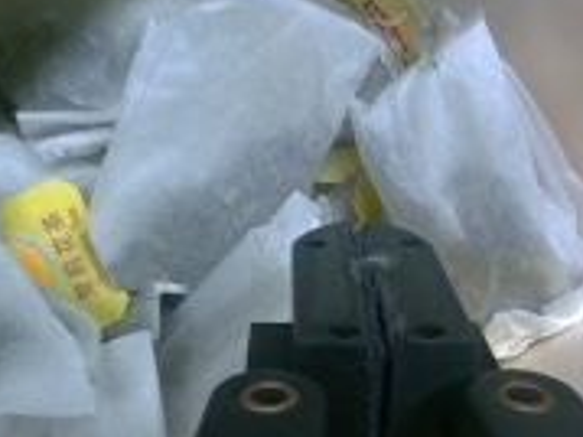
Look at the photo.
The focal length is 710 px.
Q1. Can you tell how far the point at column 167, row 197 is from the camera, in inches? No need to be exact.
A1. Somewhere near 5 inches.

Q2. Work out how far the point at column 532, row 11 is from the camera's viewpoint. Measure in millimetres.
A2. Roughly 128 millimetres.

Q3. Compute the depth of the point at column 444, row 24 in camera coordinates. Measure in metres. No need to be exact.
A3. The point at column 444, row 24 sits about 0.14 metres away.

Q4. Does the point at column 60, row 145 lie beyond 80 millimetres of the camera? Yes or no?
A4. Yes.

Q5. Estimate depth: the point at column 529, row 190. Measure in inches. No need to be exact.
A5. Around 5 inches.

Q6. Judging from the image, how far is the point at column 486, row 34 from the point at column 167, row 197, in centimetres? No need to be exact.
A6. About 6 centimetres.

